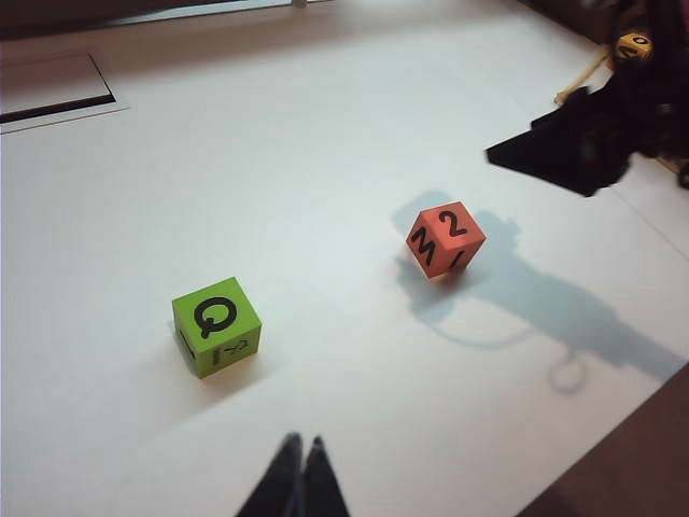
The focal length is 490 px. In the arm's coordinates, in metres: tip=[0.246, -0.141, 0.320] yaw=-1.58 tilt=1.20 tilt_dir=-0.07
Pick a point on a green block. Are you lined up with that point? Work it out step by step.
Green block: at (216, 326)
Where the gripper would land if lowered vertically: below the picture
Gap right in the picture ≈ -0.059 m
Gap up in the picture ≈ 0.165 m
Picture right, in the arm's axes = (cos(yaw), sin(yaw)) = (cos(-1.58), sin(-1.58)) = (-0.009, -1.000)
Picture up, in the arm's axes = (-sin(yaw), cos(yaw)) = (1.000, -0.009)
Move = gap right × picture right + gap up × picture up = -0.059 × (-0.009, -1.000) + 0.165 × (1.000, -0.009) = (0.166, 0.058) m
New position = tip + move = (0.246, -0.141) + (0.166, 0.058) = (0.412, -0.083) m
Length of the move = √(0.166² + 0.058²) = 0.176 m
Lined up (within 0.02 m)? 0.176 ≥ 0.02, so no
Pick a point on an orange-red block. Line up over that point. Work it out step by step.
Orange-red block: at (444, 240)
Where the gripper would land if lowered vertically: below the picture
Gap right in the picture ≈ 0.133 m
Gap up in the picture ≈ 0.286 m
Picture right, in the arm's axes = (cos(yaw), sin(yaw)) = (cos(-1.58), sin(-1.58)) = (-0.009, -1.000)
Picture up, in the arm's axes = (-sin(yaw), cos(yaw)) = (1.000, -0.009)
Move = gap right × picture right + gap up × picture up = 0.133 × (-0.009, -1.000) + 0.286 × (1.000, -0.009) = (0.285, -0.136) m
New position = tip + move = (0.246, -0.141) + (0.285, -0.136) = (0.531, -0.277) m
Length of the move = √(0.285² + (-0.136)²) = 0.316 m
Lined up before moving (within 0.02 m)? 0.316 ≥ 0.02, so no
